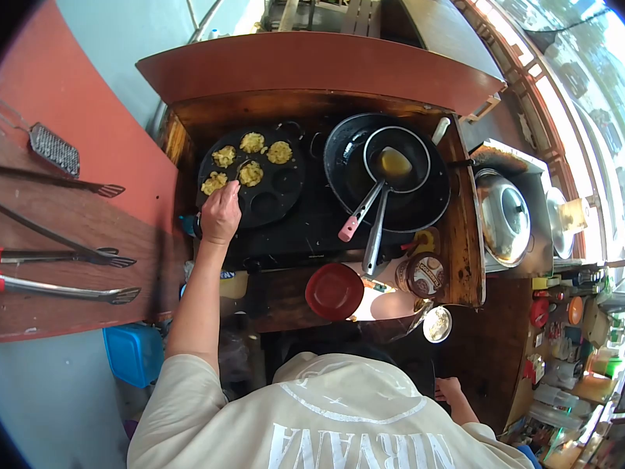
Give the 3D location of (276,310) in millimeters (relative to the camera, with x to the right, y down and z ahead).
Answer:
(-106, 219, 668)

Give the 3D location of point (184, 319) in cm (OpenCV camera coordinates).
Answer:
(-23.2, 14.9, 36.7)

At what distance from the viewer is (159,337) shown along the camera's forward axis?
444mm

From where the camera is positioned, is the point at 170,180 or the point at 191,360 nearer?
the point at 191,360

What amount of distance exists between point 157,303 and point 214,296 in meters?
0.192

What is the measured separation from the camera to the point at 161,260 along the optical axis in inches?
19.61

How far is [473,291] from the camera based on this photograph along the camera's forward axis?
0.501 meters

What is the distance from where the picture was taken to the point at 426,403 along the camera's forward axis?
0.838ft

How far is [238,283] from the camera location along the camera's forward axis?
0.664 m

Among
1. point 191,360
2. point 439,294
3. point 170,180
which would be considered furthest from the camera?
point 439,294

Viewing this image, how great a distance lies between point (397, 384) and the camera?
33.1cm

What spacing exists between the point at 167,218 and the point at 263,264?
29.0 centimetres

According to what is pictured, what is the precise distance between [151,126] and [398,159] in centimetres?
72.9

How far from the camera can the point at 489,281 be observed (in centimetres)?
78.9

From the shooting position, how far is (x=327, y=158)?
543 millimetres

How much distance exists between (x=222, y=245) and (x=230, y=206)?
0.080 metres

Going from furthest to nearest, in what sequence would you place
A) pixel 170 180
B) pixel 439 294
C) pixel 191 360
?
pixel 439 294 > pixel 170 180 > pixel 191 360

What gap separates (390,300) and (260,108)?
0.679 meters

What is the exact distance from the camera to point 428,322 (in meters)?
0.642

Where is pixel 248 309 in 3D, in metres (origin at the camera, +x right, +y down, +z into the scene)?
(-0.190, 0.218, 0.670)

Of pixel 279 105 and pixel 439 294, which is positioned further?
pixel 439 294

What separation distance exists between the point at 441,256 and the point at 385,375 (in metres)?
0.439
